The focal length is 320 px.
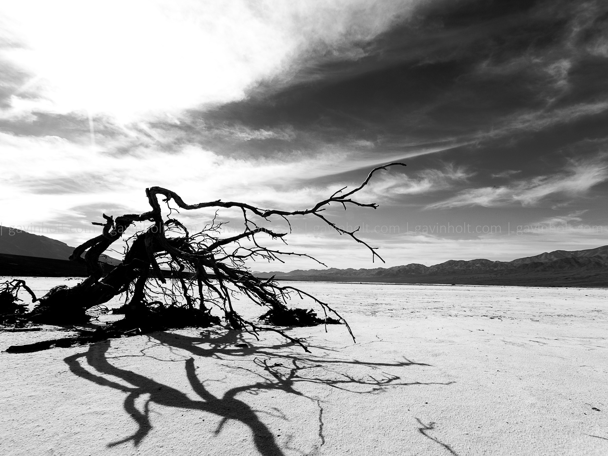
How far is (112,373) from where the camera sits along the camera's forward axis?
304cm

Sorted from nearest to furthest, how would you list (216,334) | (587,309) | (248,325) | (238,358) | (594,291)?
(238,358)
(216,334)
(248,325)
(587,309)
(594,291)

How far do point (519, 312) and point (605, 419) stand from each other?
8.99m

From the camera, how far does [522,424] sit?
7.17ft

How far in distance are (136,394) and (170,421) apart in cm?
61

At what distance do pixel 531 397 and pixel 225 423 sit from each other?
2492mm

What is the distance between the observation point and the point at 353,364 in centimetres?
351

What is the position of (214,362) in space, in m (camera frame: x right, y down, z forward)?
(-0.99, 1.49, 3.48)

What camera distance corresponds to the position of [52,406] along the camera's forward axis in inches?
91.2

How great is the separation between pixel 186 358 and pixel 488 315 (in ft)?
28.3

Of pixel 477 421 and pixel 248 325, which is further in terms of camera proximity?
pixel 248 325

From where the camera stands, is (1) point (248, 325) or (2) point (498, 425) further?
(1) point (248, 325)

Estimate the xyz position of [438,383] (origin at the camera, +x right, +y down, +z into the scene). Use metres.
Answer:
(1.24, 1.45, 2.92)

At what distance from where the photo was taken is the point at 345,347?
4.34m

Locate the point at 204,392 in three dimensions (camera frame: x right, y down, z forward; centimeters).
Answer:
(-82, 137, 262)

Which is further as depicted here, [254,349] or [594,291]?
[594,291]

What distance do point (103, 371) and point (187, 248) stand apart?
2940mm

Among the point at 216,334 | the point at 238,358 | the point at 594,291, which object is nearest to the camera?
the point at 238,358

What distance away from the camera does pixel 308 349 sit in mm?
4231

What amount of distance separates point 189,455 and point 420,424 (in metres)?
1.50

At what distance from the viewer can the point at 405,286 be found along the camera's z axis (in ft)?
112

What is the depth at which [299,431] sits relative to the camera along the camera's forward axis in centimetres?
205

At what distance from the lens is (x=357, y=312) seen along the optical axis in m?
8.67
